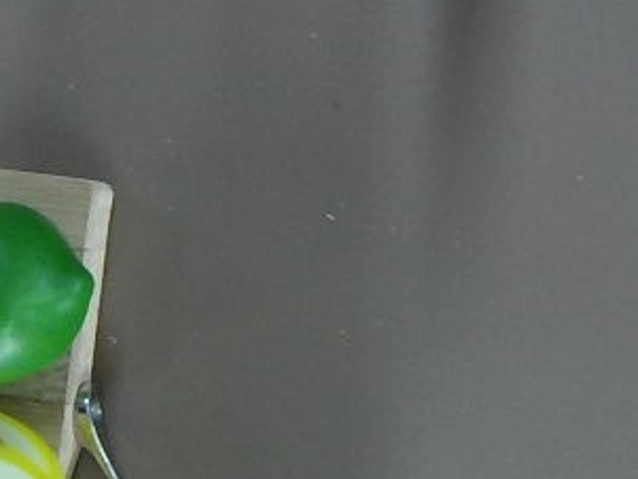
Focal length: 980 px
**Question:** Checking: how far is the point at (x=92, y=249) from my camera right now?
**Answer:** About 30.0 cm.

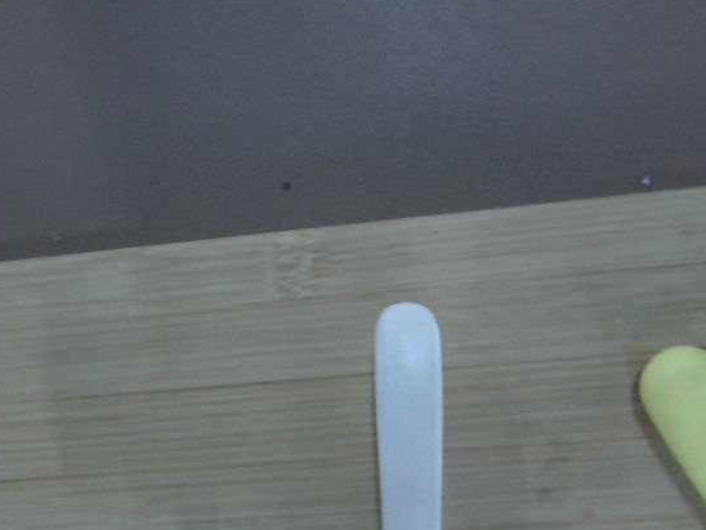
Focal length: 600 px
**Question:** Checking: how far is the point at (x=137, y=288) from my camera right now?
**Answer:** About 16.7 cm.

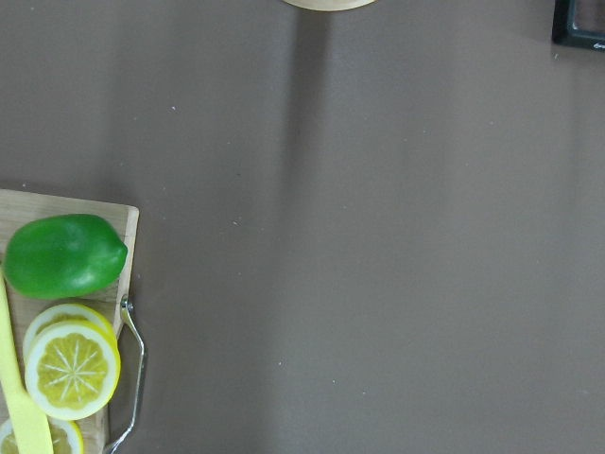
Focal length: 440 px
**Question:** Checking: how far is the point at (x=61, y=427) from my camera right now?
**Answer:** About 28.0 cm.

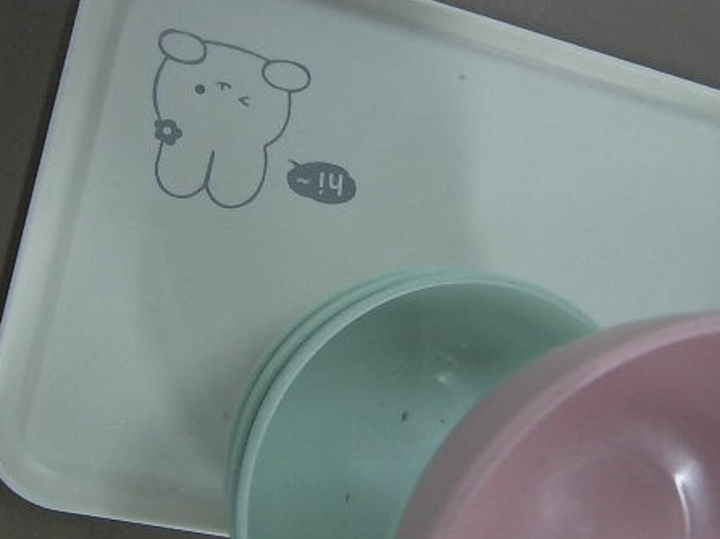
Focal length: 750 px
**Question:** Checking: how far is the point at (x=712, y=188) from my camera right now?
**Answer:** About 34.0 cm.

